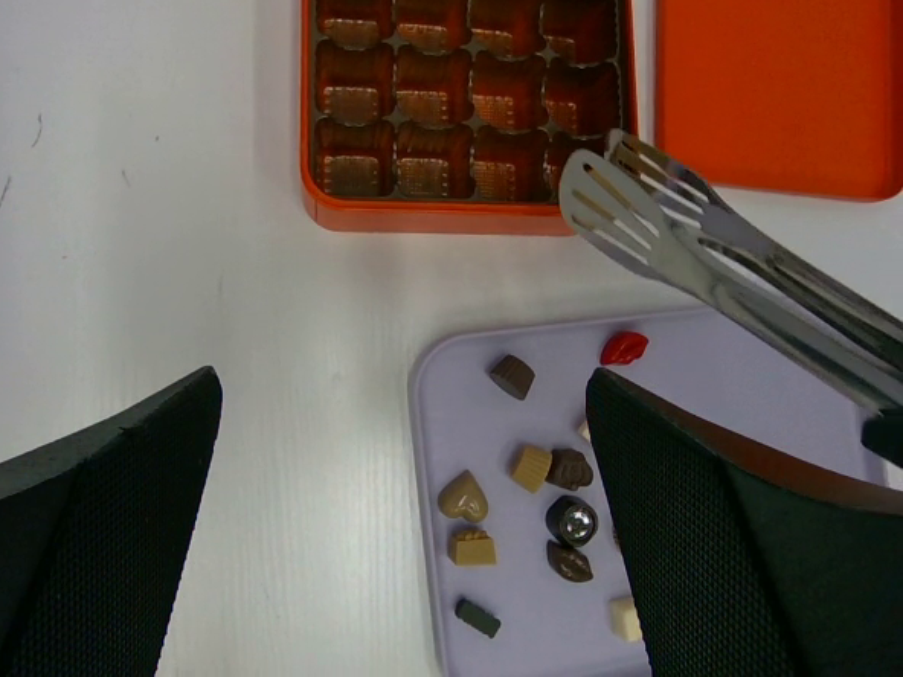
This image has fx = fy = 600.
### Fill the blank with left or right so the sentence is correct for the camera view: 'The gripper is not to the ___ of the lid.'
Right

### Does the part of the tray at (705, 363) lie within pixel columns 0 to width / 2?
No

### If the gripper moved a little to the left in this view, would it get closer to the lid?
No

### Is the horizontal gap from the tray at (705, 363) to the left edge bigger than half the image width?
Yes

